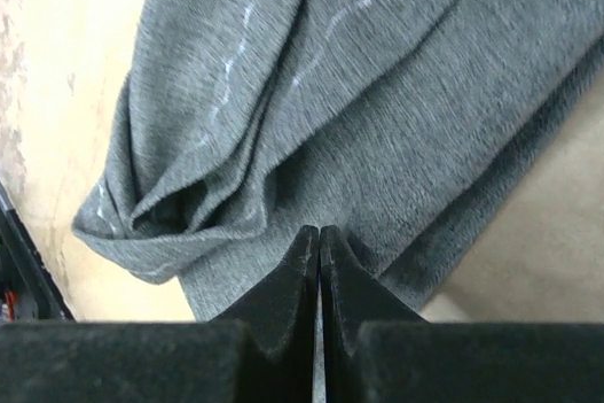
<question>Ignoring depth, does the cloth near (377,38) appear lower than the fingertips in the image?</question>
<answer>No.</answer>
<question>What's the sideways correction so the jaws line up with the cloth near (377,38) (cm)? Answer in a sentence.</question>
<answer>Measured sideways from the fingers, the position of the cloth near (377,38) is 1.6 centimeters to the right.</answer>
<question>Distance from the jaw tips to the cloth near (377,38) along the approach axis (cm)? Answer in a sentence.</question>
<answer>Along where the gripper points, the separation between its tips and the cloth near (377,38) is 3.2 centimeters.</answer>
